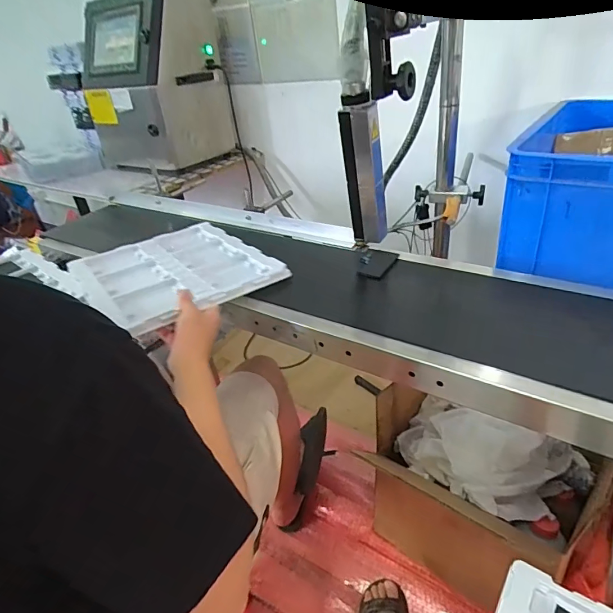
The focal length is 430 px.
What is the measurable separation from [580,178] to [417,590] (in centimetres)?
90.3

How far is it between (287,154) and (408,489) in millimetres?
1143

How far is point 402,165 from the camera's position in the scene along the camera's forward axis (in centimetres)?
102.4

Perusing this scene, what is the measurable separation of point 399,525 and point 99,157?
1.491m

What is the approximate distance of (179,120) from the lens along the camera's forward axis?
1.244 metres

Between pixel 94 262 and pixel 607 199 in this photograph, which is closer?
pixel 607 199

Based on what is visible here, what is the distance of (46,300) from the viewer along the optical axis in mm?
267

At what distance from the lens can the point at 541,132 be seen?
80.3 centimetres

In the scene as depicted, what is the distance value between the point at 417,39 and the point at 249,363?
70.1 cm

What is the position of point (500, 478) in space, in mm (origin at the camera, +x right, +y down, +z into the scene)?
(369, 328, 822)

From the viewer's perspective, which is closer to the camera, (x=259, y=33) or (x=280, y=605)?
(x=280, y=605)

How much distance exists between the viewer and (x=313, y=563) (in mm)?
1048

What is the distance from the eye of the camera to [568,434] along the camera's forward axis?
27.50 inches

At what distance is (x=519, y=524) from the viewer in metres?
0.795

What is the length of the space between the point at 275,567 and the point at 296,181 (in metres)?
1.210

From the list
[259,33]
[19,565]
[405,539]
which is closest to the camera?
[19,565]

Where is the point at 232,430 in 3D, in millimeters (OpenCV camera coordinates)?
(-109, 182, 639)

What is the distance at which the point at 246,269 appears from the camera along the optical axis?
70.5 cm

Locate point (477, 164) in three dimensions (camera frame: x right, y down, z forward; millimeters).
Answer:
(453, -376, 1129)

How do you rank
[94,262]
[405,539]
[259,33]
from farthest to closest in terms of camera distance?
[259,33], [405,539], [94,262]

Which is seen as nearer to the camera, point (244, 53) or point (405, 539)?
point (405, 539)

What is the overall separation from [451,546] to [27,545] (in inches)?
30.80

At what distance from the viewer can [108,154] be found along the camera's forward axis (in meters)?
1.420
